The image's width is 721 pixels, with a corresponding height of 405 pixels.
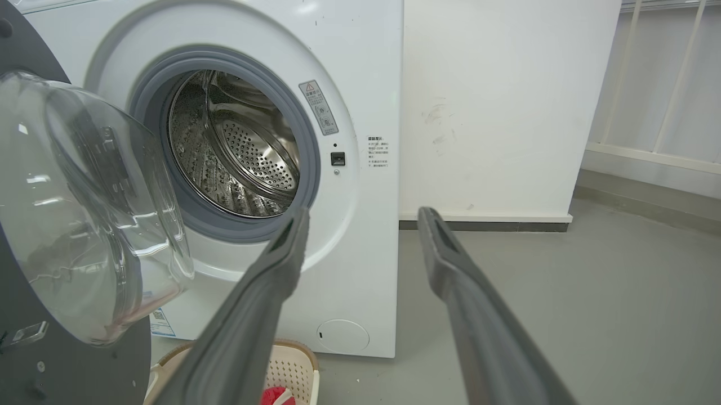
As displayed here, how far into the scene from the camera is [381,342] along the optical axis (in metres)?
0.596

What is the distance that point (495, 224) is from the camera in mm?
1088

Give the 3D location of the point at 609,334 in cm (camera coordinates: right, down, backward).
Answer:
(62.6, 33.8, -65.9)

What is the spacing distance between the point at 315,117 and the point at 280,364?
1.543 ft

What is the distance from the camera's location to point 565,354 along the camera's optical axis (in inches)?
24.64

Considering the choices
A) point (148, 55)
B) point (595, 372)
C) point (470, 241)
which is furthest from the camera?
point (470, 241)

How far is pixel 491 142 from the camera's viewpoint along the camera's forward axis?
965 millimetres

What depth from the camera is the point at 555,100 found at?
88.8 centimetres

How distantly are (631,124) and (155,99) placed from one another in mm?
1707

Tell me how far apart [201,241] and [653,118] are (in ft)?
5.625

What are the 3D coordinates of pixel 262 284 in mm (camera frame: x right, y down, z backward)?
(-26, 24, -77)

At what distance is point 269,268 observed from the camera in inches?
3.21

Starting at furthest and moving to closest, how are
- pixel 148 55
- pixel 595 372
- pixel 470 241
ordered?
pixel 470 241, pixel 595 372, pixel 148 55

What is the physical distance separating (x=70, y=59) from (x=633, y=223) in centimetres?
176.0

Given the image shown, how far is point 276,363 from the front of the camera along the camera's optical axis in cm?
52.9

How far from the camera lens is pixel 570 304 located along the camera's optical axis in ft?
2.477

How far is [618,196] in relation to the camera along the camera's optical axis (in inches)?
48.07

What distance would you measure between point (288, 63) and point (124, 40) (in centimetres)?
26.0

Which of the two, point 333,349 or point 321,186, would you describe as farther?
point 333,349

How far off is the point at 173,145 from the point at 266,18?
0.341 meters

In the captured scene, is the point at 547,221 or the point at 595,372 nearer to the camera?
the point at 595,372

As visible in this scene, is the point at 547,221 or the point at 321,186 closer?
the point at 321,186

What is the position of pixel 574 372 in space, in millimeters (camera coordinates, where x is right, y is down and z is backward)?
(476, 381, -584)
